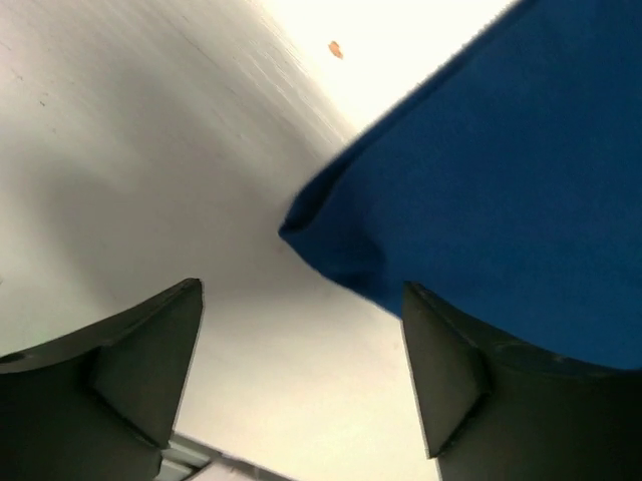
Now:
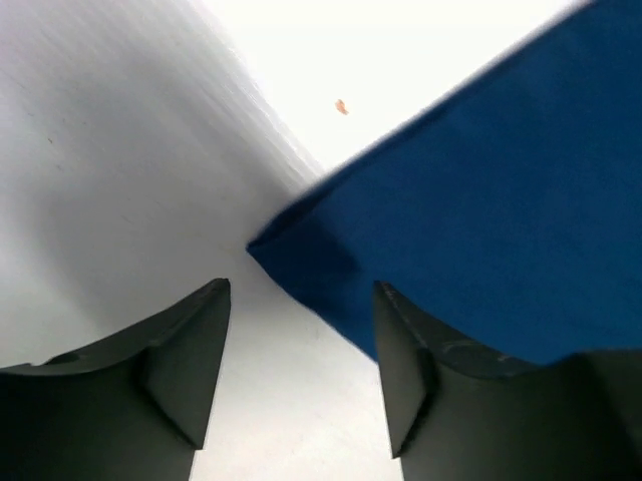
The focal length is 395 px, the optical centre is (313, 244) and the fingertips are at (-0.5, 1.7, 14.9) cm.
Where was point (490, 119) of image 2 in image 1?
[515, 65]
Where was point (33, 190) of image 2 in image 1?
[40, 174]
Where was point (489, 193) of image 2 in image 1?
[521, 149]
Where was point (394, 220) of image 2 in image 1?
[419, 185]
